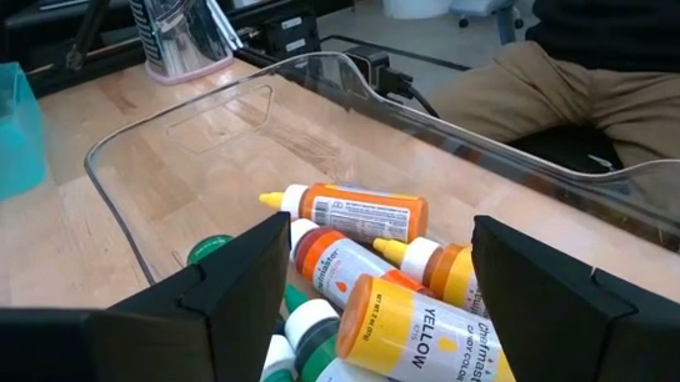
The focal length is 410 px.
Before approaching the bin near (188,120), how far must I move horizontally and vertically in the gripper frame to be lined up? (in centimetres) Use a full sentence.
The sideways and vertical offset from the gripper's axis to the bin near (188,120) is 19.7 cm to the left and 6.5 cm down.
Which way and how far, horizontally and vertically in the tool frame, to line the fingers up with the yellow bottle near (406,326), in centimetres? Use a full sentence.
To line the gripper up with the yellow bottle near (406,326) in its own frame, it should move 1.9 cm to the right and 7.6 cm down.
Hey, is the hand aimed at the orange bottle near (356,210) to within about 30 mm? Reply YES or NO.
NO
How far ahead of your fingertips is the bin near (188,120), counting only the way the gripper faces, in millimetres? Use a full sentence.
The remaining forward travel before the fingers are even with the bin near (188,120) is 380 mm.
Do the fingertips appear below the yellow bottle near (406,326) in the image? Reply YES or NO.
NO.
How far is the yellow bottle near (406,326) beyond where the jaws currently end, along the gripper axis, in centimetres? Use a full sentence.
To be level with the yellow bottle near (406,326), the gripper must still advance 4.8 cm.
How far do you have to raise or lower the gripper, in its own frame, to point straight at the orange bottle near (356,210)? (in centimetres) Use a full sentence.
The up/down offset of the orange bottle near (356,210) from the tool axis, in gripper coordinates, is 6.7 cm down.
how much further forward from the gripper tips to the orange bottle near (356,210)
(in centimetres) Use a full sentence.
Moving straight along its axis, the tool tip reaches the level of the orange bottle near (356,210) after 14.5 cm.
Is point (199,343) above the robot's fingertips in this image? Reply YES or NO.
NO.
